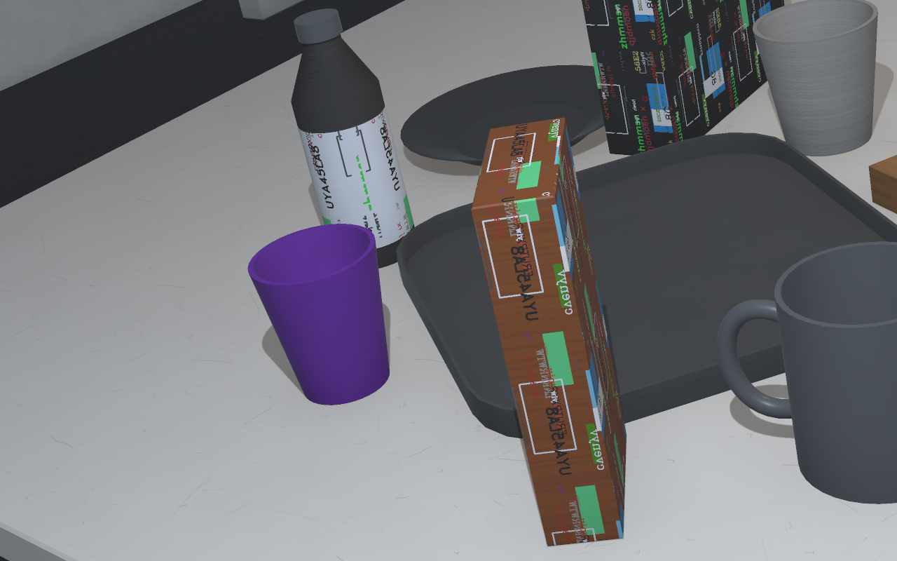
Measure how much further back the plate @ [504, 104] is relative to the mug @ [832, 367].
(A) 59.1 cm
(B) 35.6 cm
(A) 59.1 cm
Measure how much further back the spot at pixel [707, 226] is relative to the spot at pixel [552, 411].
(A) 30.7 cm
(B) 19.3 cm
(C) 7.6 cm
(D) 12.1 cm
(A) 30.7 cm
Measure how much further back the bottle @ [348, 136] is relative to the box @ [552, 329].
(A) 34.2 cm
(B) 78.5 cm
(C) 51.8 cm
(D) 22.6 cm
(A) 34.2 cm
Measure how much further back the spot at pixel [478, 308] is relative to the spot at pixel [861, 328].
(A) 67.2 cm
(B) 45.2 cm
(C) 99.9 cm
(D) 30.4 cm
(D) 30.4 cm
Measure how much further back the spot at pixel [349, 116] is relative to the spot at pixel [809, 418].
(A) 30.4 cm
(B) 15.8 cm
(A) 30.4 cm
